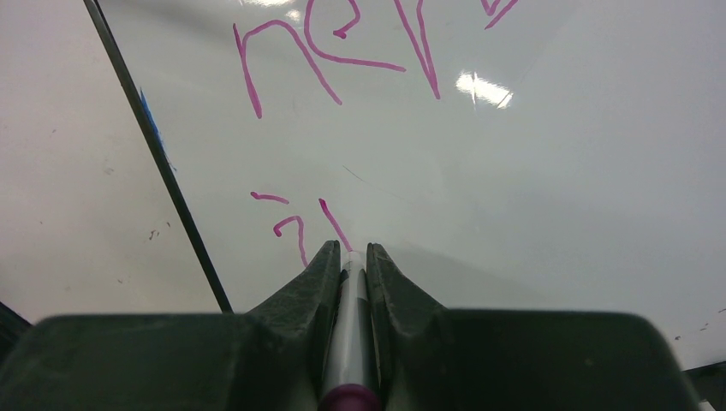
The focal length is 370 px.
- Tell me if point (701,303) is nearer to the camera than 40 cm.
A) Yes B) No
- A
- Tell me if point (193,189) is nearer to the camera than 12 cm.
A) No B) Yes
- A
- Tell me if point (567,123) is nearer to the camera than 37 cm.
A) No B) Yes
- B
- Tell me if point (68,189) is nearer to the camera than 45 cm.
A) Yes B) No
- A
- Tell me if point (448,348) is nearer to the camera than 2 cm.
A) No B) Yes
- A
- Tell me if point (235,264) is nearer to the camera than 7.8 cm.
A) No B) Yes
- A
